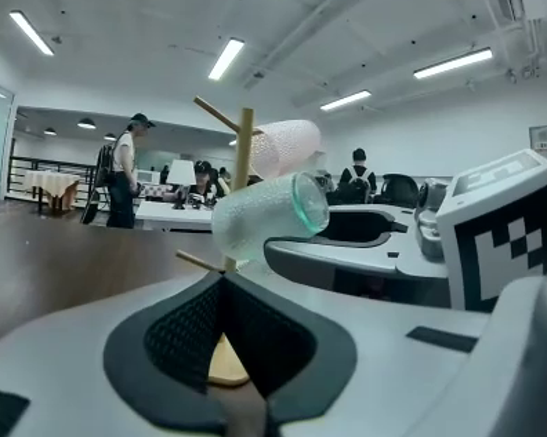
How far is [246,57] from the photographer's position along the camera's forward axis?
3366 mm

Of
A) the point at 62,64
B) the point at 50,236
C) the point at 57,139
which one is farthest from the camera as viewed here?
the point at 57,139

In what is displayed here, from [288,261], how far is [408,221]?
0.110 meters

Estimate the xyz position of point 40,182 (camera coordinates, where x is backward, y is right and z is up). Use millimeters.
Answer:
(-1933, -3510, 361)

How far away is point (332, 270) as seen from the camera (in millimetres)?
135

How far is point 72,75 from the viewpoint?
7.509 feet

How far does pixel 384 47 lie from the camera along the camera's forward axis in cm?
275.9

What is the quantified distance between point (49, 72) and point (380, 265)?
5.655 metres

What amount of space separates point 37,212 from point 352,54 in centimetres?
617.4

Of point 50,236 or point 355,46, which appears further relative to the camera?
point 355,46

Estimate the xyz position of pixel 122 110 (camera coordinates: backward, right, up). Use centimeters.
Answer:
(-315.2, -305.4, 216.2)

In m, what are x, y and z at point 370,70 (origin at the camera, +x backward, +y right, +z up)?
(-3.456, 2.077, 2.724)

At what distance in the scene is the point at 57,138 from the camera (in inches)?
120.11

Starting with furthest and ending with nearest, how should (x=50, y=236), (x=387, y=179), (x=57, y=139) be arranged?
1. (x=57, y=139)
2. (x=387, y=179)
3. (x=50, y=236)

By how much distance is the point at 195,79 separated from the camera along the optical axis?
3747mm

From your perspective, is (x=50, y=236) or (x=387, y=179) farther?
(x=387, y=179)

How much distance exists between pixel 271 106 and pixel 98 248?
537.6cm

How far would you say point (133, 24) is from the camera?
78.68 inches

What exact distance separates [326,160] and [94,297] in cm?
637.4

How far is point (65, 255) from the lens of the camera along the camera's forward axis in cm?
37.7

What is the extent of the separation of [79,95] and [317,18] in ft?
15.418

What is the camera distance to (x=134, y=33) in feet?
7.311
